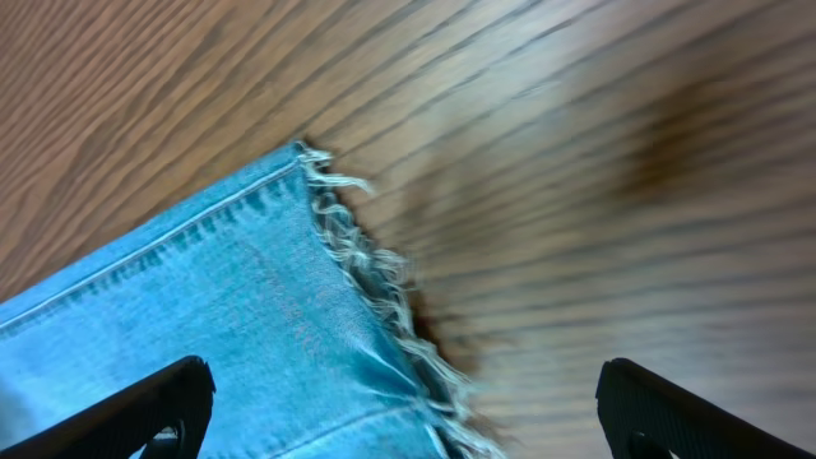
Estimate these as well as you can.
Would shoving the denim seen at (250, 284) rightward bring it closer to the middle of the picture?
yes
If only the left half of the picture were kept, would the denim seen at (250, 284) be cropped out?
no
